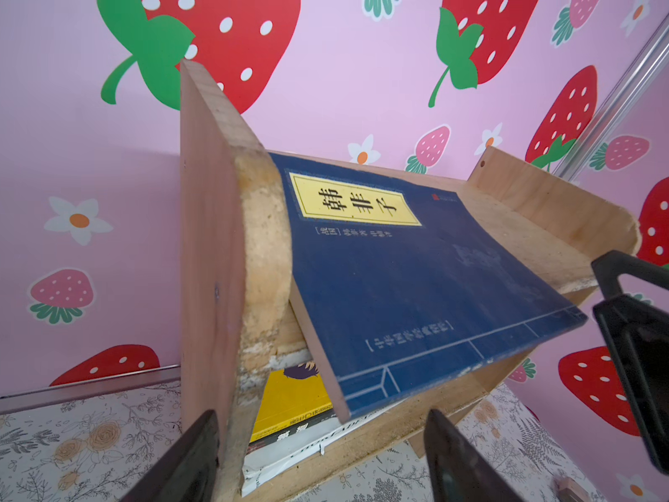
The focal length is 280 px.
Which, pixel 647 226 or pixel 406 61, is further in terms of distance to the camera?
pixel 647 226

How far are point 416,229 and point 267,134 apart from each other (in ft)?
0.90

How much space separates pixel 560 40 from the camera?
49.1 cm

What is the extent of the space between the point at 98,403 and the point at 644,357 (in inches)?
24.74

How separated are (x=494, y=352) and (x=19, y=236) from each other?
481 millimetres

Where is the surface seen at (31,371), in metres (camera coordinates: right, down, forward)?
(-0.469, 0.174, 0.405)

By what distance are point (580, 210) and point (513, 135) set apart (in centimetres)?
30.8

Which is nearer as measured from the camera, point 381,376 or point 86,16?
point 381,376

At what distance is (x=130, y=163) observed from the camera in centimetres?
32.5

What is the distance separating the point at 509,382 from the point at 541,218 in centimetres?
64.5

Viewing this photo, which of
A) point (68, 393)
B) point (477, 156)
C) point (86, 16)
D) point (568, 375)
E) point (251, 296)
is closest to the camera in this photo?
point (251, 296)

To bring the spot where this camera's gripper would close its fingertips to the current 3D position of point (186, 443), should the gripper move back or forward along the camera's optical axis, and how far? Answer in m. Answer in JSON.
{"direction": "back", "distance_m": 0.019}

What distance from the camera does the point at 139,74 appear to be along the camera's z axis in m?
0.29

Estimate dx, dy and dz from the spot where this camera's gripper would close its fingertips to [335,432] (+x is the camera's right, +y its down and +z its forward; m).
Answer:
(0.006, 0.120, 0.189)

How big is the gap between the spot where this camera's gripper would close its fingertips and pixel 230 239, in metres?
0.07

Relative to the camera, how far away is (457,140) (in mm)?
521

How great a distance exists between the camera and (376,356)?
99 millimetres

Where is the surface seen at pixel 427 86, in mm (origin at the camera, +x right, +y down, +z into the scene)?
(138, -228, 437)

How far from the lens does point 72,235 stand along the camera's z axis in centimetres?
33.7

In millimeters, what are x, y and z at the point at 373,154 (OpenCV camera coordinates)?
(61, -144, 463)

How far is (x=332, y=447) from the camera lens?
284 mm

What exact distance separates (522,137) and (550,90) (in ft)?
0.26

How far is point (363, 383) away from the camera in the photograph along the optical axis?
89 millimetres

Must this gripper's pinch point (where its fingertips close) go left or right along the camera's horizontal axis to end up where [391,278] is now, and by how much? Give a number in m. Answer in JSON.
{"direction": "right", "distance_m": 0.032}

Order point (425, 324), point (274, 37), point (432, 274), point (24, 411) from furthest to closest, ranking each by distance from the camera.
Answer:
point (24, 411)
point (274, 37)
point (432, 274)
point (425, 324)

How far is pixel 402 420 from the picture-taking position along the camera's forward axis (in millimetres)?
335
